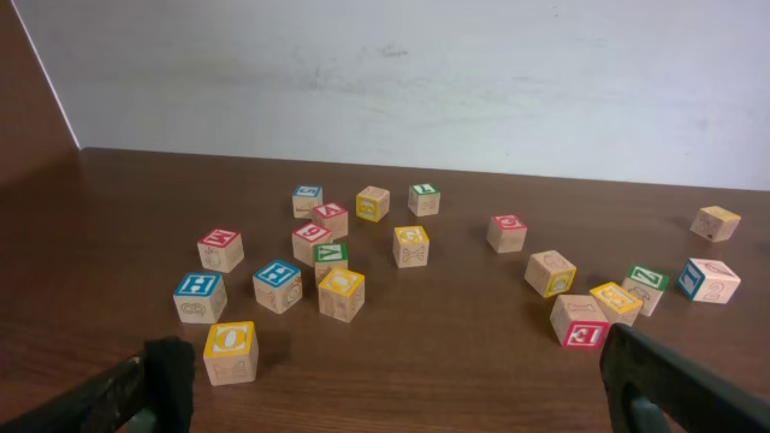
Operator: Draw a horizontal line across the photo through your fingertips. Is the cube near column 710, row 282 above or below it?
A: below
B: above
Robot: B: above
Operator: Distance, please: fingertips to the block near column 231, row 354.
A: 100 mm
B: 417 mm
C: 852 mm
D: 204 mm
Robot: D: 204 mm
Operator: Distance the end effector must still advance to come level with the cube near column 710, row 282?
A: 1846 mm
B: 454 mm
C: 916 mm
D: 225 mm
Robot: D: 225 mm
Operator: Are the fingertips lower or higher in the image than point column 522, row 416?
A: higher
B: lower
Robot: A: higher
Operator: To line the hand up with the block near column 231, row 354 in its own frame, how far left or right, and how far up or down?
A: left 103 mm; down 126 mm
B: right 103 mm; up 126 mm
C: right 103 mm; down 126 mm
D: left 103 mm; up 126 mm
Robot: A: left 103 mm; down 126 mm
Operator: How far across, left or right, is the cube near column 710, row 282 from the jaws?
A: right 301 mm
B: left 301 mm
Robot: A: right 301 mm
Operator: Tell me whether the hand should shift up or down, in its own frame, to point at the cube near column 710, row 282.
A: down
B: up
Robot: A: down
